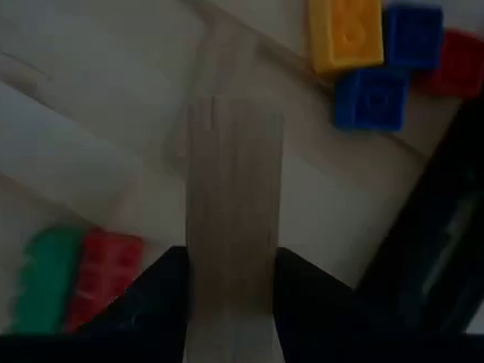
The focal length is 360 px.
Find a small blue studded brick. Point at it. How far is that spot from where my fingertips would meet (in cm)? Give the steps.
Where the fingertips would meet: at (232, 258), depth ≈ 10.9 cm
Small blue studded brick: at (371, 92), depth ≈ 19.7 cm
Ahead = object depth − fingertip depth = 19.7 − 10.9 = 8.8 cm
Right of the fingertips ≈ 8.6 cm
Down from the fingertips ≈ -7.7 cm
Distance = √(ahead² + right² + down²) = √(8.8² + 8.6² + (-7.7)²) = 14.5 cm
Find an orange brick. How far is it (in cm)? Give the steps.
Location: (344, 19)
Opposite edges: (310, 36), (382, 34)
Size in the image = √((382 − 310)² + (36 − 34)²) = 72 px
Real size ≈ 3.7 cm
Depth = focal length × real size ÷ size in the image = 360 × 3.7 ÷ 72 = 18.5 cm
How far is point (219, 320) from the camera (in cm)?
10.5
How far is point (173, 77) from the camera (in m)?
0.20
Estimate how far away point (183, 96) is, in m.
0.20
